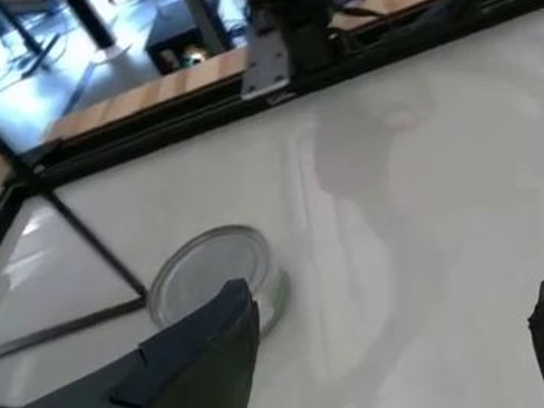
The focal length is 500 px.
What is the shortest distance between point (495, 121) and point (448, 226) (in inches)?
4.43

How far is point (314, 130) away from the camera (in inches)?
18.67

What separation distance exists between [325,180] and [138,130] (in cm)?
30.2

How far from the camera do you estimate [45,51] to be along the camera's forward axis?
4.025 m

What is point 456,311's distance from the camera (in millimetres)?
274

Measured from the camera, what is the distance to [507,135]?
0.358 meters

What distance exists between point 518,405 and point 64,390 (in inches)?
8.86

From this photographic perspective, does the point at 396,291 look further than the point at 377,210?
No

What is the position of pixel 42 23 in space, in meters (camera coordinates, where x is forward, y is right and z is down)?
(4.218, -1.747, -1.390)

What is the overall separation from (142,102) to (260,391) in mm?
464

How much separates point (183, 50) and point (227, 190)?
182.2cm

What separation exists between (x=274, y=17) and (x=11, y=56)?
14.235ft

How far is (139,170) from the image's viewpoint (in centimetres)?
56.1

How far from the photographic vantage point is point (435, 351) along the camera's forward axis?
26.3cm

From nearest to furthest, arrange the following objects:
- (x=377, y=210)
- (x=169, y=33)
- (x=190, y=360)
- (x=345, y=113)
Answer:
(x=190, y=360)
(x=377, y=210)
(x=345, y=113)
(x=169, y=33)

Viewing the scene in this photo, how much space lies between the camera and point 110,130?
2.081ft

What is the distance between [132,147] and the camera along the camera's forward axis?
57.8 centimetres

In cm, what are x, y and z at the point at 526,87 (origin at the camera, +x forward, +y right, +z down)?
(38.9, 20.9, -9.7)

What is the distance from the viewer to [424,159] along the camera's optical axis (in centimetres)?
37.8

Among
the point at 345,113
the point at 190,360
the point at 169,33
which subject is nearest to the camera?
the point at 190,360

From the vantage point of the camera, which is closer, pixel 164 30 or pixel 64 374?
pixel 64 374

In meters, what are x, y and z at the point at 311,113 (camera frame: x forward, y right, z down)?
(0.498, 0.041, -0.089)

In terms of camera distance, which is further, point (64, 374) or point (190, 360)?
point (64, 374)
